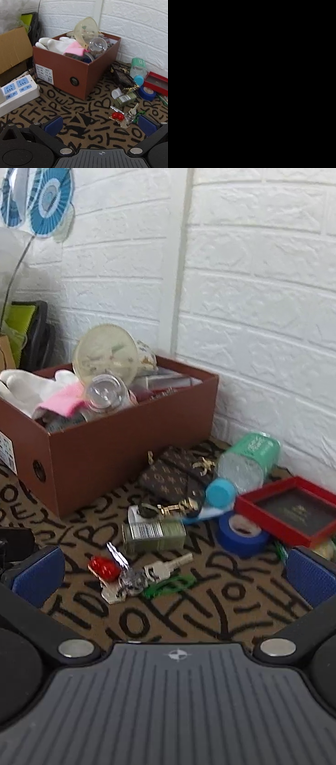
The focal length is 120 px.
Work out how far the brown cardboard box at [70, 73] is from the camera's viewpoint. Use centimetres. A rough figure will do. Digits only.
28
Of the tan mat at [80, 120] and the white label at [43, 74], which sits deeper in the scene?
white label
Depth of the point at [92, 126] from the viewer in centimetres? A rough figure will do. Digits only.
25
Which sits closer to the camera, the point at [100, 122] or the point at [37, 11], in this frame?
point at [100, 122]
The brown cardboard box at [70, 73] and the white label at [43, 74]: distance in centimetres? A rough figure will do. Digits only.
11
Answer this for the image: the point at [60, 137] closer to the camera than the point at [46, 77]? Reply YES or NO.
YES
Which is nearer to the camera, would you say: the point at [100, 8] or the point at [152, 118]?
point at [152, 118]
